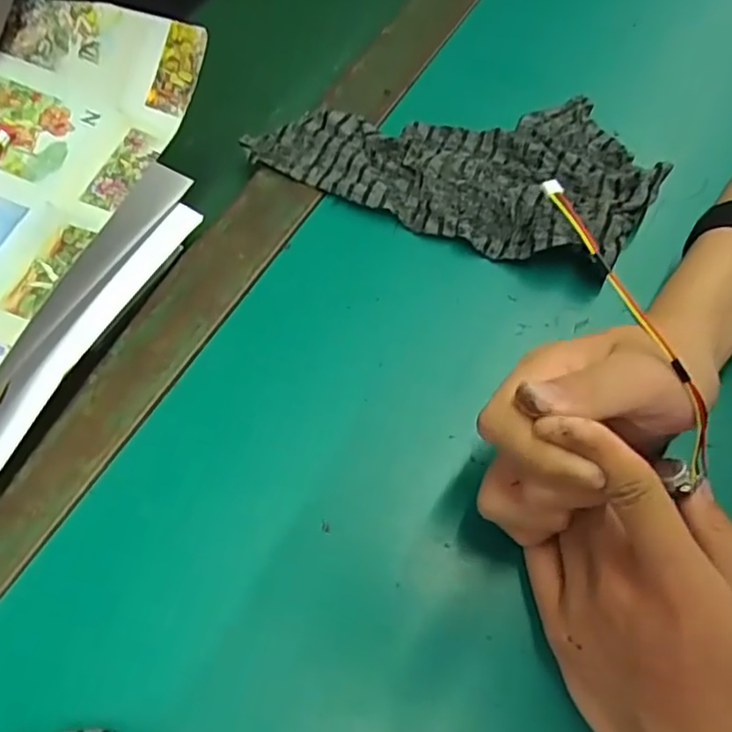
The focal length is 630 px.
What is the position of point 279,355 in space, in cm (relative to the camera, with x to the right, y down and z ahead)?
(-4.9, -0.6, 35.2)

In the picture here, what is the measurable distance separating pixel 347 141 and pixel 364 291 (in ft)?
0.367

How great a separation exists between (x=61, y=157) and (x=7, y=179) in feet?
0.093

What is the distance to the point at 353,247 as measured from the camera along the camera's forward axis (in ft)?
1.258

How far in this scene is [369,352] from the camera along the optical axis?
35.7cm

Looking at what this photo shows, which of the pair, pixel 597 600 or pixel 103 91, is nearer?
pixel 597 600

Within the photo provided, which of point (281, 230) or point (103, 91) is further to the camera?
point (281, 230)

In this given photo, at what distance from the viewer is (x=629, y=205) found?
36.7 cm

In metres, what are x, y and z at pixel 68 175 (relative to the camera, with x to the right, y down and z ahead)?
(-0.153, -0.098, 0.322)

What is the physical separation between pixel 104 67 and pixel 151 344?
153 mm

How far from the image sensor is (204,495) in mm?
320

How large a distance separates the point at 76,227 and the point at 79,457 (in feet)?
0.389

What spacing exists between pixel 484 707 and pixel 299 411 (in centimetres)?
16.9

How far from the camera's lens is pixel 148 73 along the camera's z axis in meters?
0.342

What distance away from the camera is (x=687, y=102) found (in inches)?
36.07

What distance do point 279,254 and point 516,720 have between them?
27.8cm

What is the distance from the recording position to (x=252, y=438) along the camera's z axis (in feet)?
1.084

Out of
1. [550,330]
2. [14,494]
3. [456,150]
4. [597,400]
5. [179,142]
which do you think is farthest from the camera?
[179,142]

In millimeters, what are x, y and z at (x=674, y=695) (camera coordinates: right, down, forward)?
(109, 116, 222)

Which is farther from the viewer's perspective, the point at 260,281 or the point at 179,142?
the point at 179,142

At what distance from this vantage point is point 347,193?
399 mm

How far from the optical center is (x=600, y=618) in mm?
250

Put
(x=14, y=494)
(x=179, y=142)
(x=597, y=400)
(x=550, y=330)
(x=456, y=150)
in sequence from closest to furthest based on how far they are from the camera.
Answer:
(x=597, y=400) → (x=14, y=494) → (x=550, y=330) → (x=456, y=150) → (x=179, y=142)
